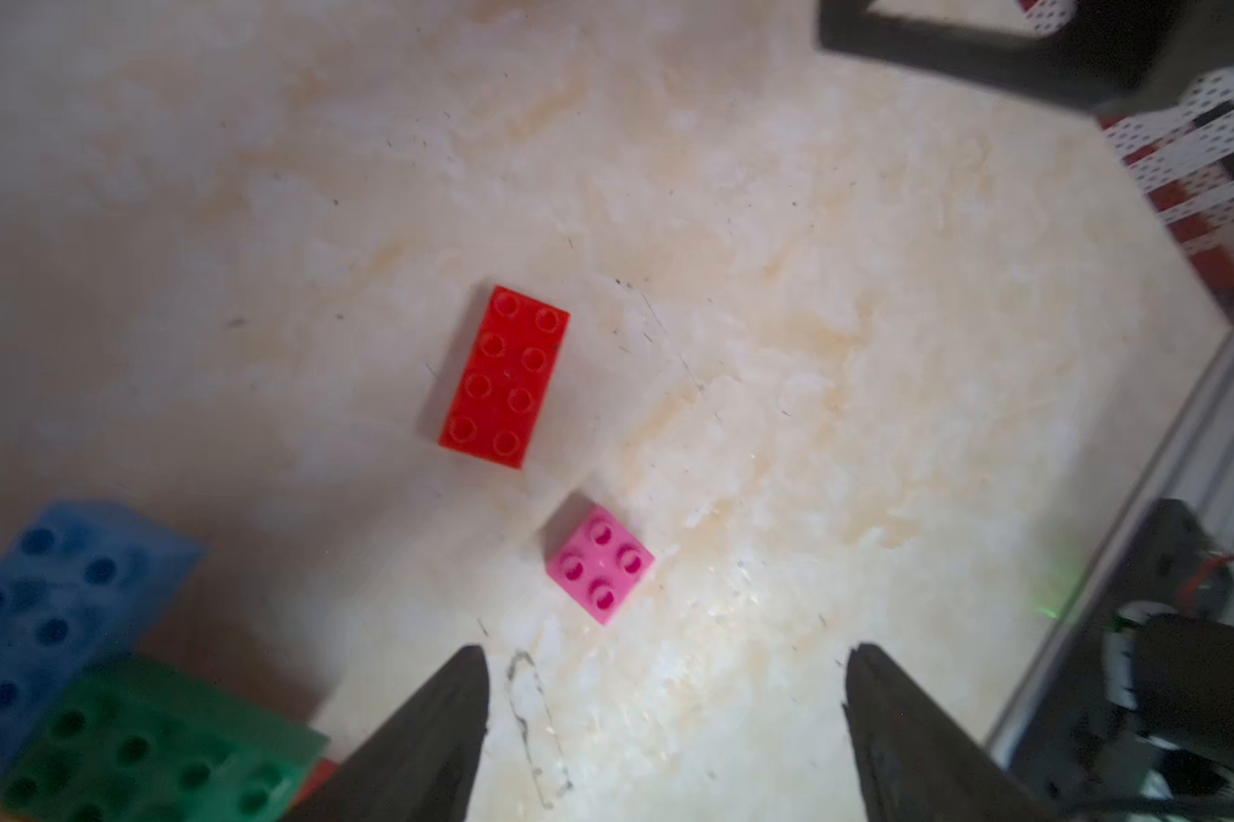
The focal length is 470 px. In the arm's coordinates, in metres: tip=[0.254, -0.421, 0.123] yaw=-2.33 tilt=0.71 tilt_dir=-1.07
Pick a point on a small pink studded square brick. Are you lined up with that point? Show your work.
Small pink studded square brick: at (601, 562)
Spot straight below the gripper: (606, 597)
Gap right in the image ≈ -0.002 m
Gap up in the image ≈ 0.012 m
Image right, in the arm's axes = (cos(yaw), sin(yaw)) = (cos(-2.33), sin(-2.33)) = (-0.688, -0.725)
Image up, in the arm's axes = (-sin(yaw), cos(yaw)) = (0.725, -0.688)
Move = gap right × image right + gap up × image up = -0.002 × (-0.688, -0.725) + 0.012 × (0.725, -0.688) = (0.010, -0.007) m
Target = tip + move = (0.254, -0.421) + (0.010, -0.007) = (0.264, -0.428) m
Length of the move = √(0.010² + (-0.007)²) = 0.012 m
Lined up (within 0.02 m)? 0.012 < 0.02, so yes
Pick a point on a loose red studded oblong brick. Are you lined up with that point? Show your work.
Loose red studded oblong brick: at (504, 377)
Spot straight below the gripper: (606, 597)
Gap right in the image ≈ -0.043 m
Gap up in the image ≈ 0.079 m
Image right, in the arm's axes = (cos(yaw), sin(yaw)) = (cos(-2.33), sin(-2.33)) = (-0.688, -0.725)
Image up, in the arm's axes = (-sin(yaw), cos(yaw)) = (0.725, -0.688)
Move = gap right × image right + gap up × image up = -0.043 × (-0.688, -0.725) + 0.079 × (0.725, -0.688) = (0.087, -0.023) m
Target = tip + move = (0.254, -0.421) + (0.087, -0.023) = (0.341, -0.444) m
Length of the move = √(0.087² + (-0.023)²) = 0.090 m
Lined up (within 0.02 m)? 0.090 ≥ 0.02, so no
